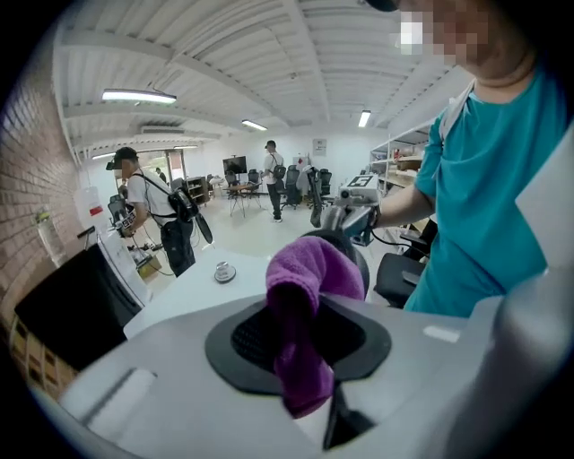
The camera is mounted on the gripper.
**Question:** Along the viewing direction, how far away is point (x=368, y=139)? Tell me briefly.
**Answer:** Along the camera's viewing axis, point (x=368, y=139) is 3612 mm out.

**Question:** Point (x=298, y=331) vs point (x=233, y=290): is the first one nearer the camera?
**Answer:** Yes

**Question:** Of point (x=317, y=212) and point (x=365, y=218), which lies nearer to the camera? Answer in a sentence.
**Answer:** In this photo, of point (x=317, y=212) and point (x=365, y=218), the one closer to the camera is point (x=365, y=218).

